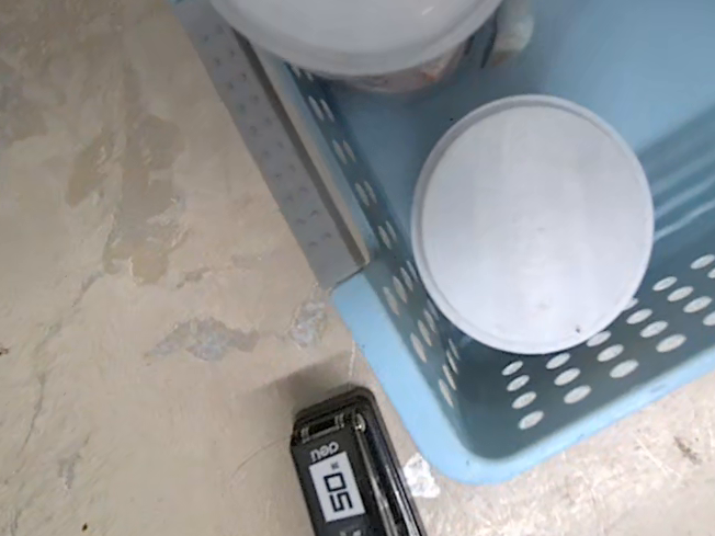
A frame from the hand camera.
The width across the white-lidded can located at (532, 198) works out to 0.064 meters.
